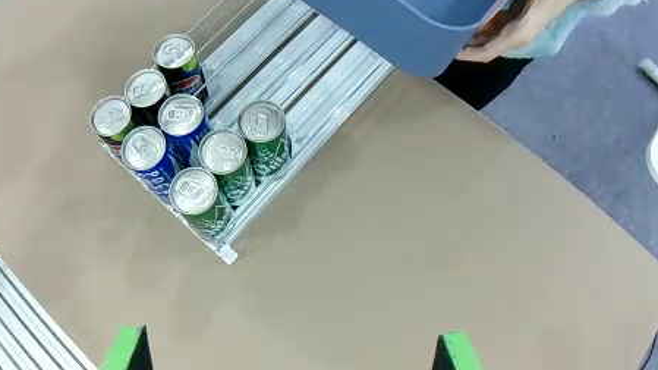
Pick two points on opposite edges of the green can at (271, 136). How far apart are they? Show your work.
True size ≈ 4.4 cm
Edge pixels: (248, 144), (287, 132)
Apparent size = √((287 − 248)² + (144 − 132)²) = 41 px
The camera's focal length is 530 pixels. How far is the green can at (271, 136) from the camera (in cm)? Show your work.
Depth = focal length × true size ÷ apparent size = 530 × 4.4 ÷ 41 = 56.9 cm
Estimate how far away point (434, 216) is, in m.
0.66
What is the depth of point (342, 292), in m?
0.64
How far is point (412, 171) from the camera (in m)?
0.68
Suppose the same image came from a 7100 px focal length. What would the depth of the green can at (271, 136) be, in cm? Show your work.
Depth = focal length × true size ÷ apparent size = 7100 × 4.4 ÷ 41 = 762.0 cm
